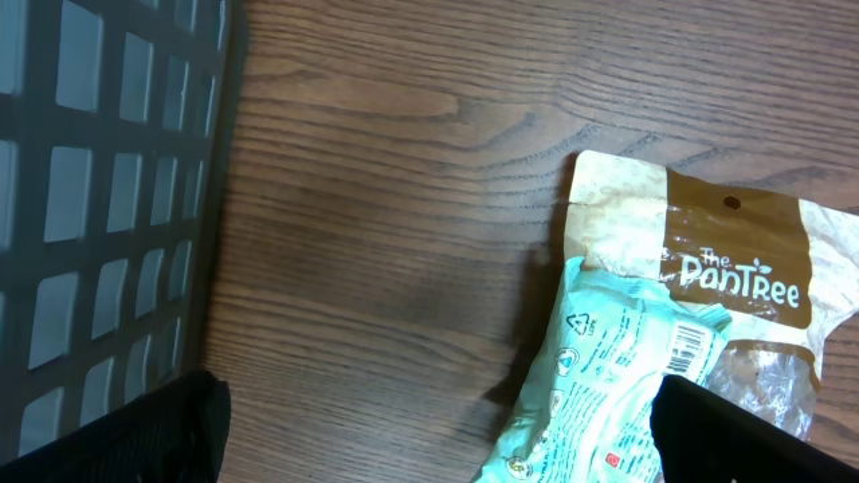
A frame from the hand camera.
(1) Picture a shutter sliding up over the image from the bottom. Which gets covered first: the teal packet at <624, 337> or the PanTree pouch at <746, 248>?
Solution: the teal packet
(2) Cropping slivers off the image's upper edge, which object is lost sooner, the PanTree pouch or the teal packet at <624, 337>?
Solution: the PanTree pouch
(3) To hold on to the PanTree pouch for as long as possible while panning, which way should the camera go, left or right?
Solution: right
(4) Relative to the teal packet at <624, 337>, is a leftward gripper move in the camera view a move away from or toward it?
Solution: away from
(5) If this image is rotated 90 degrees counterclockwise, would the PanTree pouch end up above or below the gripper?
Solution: above
